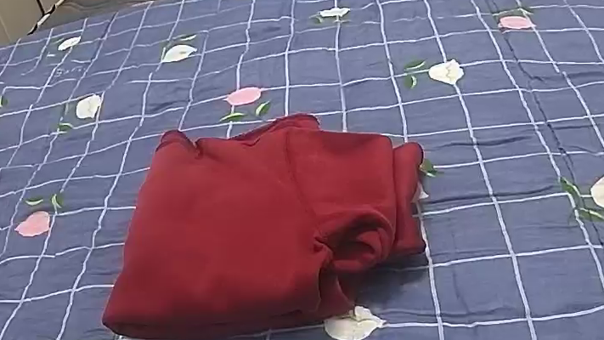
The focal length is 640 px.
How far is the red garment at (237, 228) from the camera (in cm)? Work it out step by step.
True size ≈ 25.1 cm
Opposite edges: (124, 243), (411, 206)
Size in pixels = √((411 − 124)² + (243 − 206)²) = 289 px
Depth = focal length × true size / size in pixels = 640 × 25.1 / 289 = 55.6 cm
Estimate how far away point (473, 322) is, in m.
0.489
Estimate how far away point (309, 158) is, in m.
0.617
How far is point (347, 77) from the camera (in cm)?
80.1
